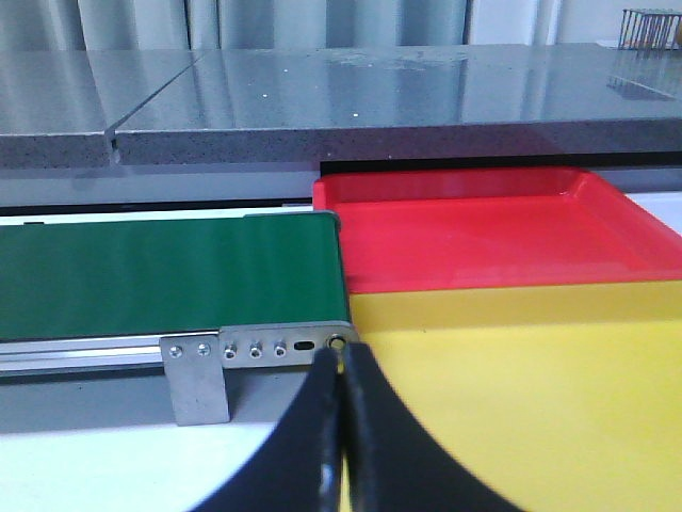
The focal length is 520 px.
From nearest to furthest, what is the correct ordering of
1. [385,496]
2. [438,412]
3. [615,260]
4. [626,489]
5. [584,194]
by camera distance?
[385,496] → [626,489] → [438,412] → [615,260] → [584,194]

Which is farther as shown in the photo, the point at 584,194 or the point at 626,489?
the point at 584,194

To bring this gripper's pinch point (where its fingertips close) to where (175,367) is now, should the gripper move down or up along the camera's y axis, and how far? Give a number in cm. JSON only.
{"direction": "down", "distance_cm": 4.0}

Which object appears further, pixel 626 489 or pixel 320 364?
pixel 626 489

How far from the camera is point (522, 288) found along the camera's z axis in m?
0.404

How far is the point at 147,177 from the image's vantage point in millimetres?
606

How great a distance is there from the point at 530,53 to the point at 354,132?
2.025 feet

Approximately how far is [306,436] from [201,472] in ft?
0.841

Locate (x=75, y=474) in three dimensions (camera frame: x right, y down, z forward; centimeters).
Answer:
(-14.9, 13.1, 30.1)

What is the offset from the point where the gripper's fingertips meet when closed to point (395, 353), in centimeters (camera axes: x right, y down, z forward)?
(4.0, 4.8, 26.7)

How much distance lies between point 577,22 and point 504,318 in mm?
1028

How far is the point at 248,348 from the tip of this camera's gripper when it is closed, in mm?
197

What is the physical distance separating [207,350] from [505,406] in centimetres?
19.0

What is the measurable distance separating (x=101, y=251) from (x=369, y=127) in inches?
12.15

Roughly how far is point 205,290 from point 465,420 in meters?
0.183

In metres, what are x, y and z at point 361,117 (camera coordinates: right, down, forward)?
(0.028, -0.146, 0.608)

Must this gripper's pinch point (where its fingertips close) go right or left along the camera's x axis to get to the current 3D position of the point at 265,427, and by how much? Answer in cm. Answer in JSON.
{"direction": "left", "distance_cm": 4.8}

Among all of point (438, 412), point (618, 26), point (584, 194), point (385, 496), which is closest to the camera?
point (385, 496)

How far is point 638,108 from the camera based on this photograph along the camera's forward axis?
0.627 metres

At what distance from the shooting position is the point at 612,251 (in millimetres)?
510

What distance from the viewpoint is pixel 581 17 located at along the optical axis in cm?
117.4

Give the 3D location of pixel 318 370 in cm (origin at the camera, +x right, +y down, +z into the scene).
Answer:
(-0.4, 2.4, 9.9)

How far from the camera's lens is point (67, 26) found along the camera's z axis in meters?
1.121

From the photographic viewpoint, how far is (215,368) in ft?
1.023

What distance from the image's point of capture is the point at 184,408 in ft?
1.063

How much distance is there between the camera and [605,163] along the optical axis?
0.624m

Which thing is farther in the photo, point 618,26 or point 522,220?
point 618,26
